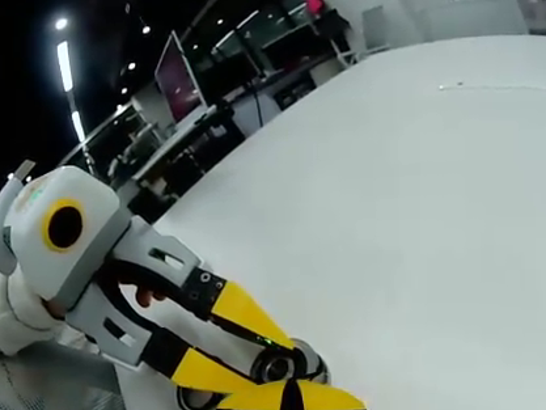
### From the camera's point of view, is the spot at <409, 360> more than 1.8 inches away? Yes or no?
Yes

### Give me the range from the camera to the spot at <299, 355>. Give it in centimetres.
About 12.5 centimetres

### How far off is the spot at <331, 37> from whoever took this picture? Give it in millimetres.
About 2100 millimetres

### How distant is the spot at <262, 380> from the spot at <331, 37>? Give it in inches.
About 102.0 inches

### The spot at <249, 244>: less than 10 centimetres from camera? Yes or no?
No

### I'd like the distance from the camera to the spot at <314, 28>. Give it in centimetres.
About 212.6 centimetres

